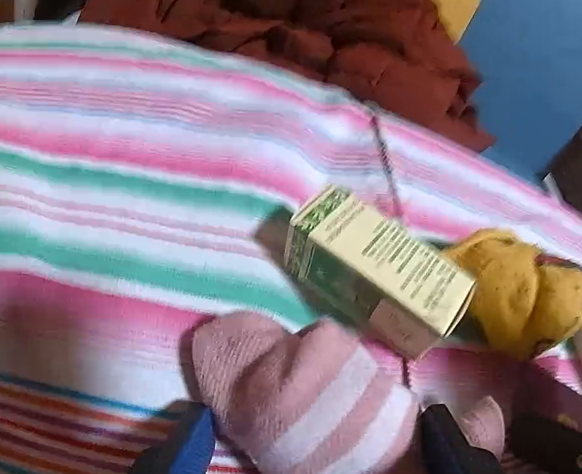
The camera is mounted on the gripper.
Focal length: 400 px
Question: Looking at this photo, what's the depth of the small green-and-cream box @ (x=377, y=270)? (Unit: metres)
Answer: Approx. 0.138 m

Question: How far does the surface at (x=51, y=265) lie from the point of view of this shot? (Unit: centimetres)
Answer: Approx. 13.3 cm

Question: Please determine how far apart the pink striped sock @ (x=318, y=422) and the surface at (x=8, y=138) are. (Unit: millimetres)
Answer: Approx. 204 mm

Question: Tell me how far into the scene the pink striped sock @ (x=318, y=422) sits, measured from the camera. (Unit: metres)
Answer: Approx. 0.094 m

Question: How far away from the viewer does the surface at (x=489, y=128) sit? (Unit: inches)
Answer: Approx. 30.1 in

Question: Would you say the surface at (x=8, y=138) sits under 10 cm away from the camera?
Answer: No

